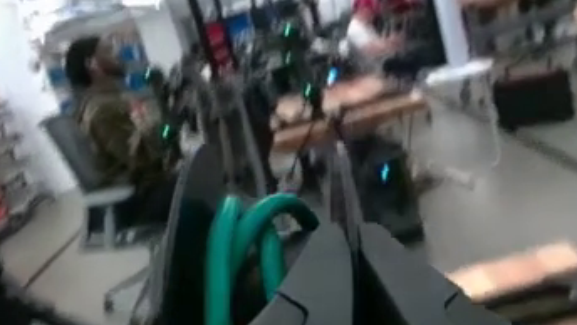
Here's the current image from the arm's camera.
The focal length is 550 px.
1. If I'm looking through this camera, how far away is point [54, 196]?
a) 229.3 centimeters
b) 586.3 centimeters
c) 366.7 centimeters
b
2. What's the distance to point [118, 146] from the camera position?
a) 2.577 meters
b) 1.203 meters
a
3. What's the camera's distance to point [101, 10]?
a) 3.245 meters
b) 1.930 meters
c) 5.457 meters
c
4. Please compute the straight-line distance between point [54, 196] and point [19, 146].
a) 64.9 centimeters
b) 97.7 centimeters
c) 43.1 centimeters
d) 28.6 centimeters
a
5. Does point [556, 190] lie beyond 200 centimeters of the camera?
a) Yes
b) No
a
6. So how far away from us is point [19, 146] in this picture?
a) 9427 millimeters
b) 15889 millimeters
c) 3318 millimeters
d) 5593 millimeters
d
